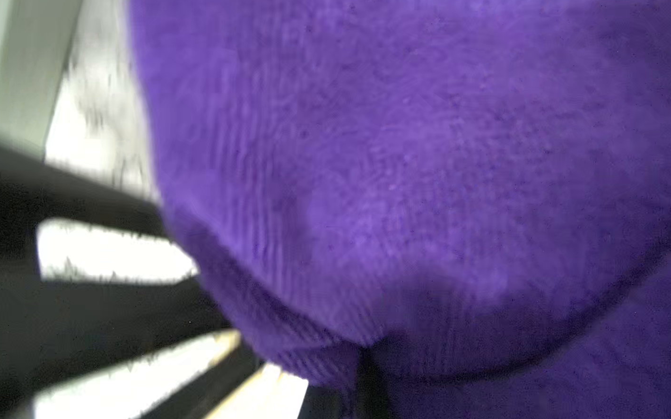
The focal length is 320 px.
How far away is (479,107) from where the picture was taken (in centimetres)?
6.7

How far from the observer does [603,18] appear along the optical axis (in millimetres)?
62

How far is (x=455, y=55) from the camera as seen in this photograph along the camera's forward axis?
6.5cm

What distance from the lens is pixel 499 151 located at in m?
0.068

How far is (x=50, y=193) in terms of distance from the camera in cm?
7.1

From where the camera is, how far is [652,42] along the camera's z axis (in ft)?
0.198

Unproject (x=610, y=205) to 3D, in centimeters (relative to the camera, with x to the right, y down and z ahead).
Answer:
(6.0, -0.1, 6.7)

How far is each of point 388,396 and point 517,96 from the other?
0.222 feet

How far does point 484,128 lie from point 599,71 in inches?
1.03

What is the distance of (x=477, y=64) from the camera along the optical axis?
0.066 m

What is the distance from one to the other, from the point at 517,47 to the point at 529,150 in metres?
0.021

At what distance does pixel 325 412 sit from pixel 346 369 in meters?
0.014

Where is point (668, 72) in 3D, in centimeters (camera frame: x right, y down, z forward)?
(6.9, -2.6, 6.0)

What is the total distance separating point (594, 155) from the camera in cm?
6.5

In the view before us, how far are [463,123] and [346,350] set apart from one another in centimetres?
6.1

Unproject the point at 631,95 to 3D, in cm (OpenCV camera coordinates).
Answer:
(6.2, -2.2, 6.2)

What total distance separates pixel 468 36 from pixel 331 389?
0.267 feet

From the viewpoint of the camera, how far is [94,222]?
0.076 meters
